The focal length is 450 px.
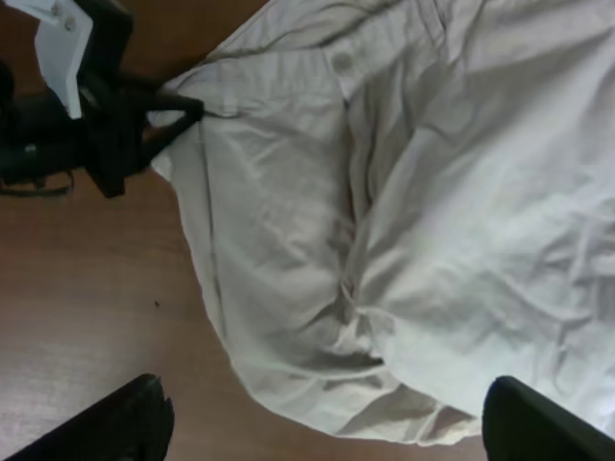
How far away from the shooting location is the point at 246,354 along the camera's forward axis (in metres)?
0.375

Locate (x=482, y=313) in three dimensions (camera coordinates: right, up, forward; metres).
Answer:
(0.108, -0.051, 0.270)

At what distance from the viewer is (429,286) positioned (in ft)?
0.898

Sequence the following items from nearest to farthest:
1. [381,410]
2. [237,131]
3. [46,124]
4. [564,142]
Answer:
1. [564,142]
2. [46,124]
3. [381,410]
4. [237,131]

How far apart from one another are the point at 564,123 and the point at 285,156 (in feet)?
0.706

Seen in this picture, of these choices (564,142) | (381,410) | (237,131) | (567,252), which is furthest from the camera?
(237,131)

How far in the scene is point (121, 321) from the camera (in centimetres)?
43.6

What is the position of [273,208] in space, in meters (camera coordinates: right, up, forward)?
(-0.029, 0.018, 0.378)

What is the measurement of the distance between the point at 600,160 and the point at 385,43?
0.658 ft

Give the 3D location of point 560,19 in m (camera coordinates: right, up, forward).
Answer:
(0.147, 0.122, 0.252)

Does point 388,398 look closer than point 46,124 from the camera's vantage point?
No

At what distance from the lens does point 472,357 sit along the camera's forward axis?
0.269 m

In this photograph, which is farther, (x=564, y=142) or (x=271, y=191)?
(x=271, y=191)

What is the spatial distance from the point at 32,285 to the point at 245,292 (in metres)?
0.238

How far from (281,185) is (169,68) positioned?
16.0cm

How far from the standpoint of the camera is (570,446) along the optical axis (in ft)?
0.200

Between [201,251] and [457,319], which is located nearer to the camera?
[457,319]

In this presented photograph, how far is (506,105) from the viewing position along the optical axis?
0.261 meters

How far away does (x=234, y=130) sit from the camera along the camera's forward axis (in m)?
0.388

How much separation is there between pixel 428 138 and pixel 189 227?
0.224 m

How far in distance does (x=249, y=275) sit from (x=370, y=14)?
0.246 metres

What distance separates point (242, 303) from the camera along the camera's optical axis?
1.251 ft

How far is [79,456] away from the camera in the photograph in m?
0.063
